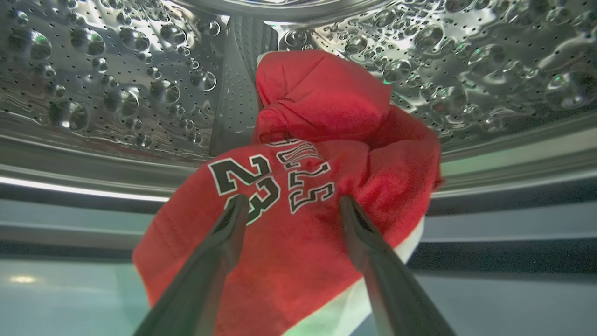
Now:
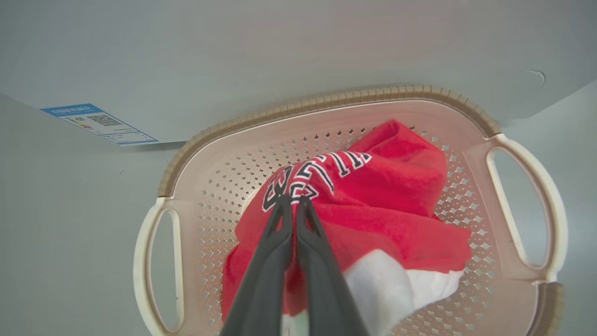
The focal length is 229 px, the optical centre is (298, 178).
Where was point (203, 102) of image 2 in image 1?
out of view
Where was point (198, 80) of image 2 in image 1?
out of view
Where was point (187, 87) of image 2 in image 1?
out of view
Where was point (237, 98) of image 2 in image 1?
out of view
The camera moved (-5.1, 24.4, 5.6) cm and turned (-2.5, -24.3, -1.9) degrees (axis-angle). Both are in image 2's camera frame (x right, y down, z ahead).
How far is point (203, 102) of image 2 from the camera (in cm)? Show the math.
Match in image 1: out of view, so can't triangulate
Estimated depth ≈ 21.8 cm
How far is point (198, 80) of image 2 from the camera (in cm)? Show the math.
Match in image 1: out of view, so can't triangulate
Estimated depth ≈ 19.0 cm
